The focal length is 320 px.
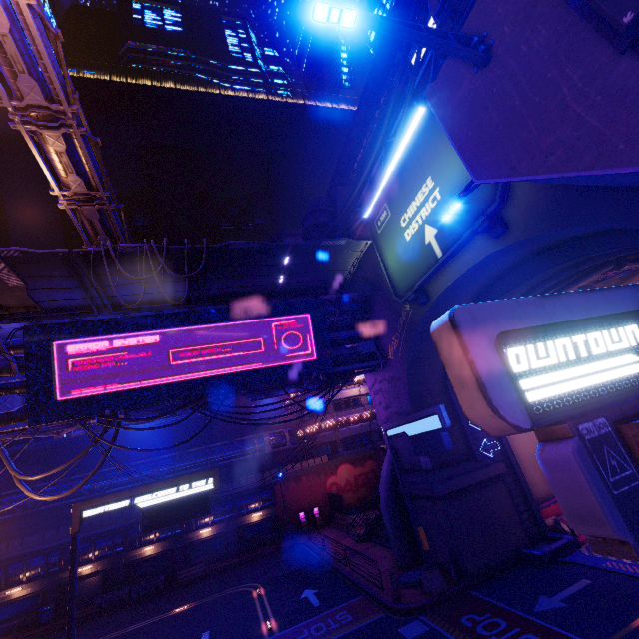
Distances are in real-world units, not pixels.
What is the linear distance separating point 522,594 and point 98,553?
3447cm

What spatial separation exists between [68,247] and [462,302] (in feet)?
250

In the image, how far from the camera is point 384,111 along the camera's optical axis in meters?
42.0

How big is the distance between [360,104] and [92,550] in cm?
5755

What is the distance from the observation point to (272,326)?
17516 millimetres

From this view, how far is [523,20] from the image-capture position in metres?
5.10

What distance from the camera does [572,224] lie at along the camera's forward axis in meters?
9.32

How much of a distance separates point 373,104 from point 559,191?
39.8 meters

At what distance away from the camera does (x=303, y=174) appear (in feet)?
251

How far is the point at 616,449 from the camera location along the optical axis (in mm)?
2029

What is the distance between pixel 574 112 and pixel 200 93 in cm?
8326

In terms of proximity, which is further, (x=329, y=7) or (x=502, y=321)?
(x=329, y=7)

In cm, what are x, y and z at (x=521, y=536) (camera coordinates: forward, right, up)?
(1584, 1002, -1076)

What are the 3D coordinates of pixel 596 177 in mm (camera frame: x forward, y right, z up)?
(5512, 4780, 2454)

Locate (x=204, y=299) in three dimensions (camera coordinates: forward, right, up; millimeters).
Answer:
(16875, -6091, 1081)

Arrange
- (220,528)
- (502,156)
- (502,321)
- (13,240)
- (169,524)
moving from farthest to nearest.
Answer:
(13,240) → (220,528) → (169,524) → (502,156) → (502,321)

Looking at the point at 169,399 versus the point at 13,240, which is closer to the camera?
the point at 169,399

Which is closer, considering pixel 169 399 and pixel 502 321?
pixel 502 321

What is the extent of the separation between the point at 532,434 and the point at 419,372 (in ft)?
29.5

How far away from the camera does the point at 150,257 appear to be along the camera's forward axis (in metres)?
12.3

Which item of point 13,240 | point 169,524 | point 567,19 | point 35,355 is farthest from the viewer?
point 13,240

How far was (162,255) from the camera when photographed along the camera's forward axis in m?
13.3

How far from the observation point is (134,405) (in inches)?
587
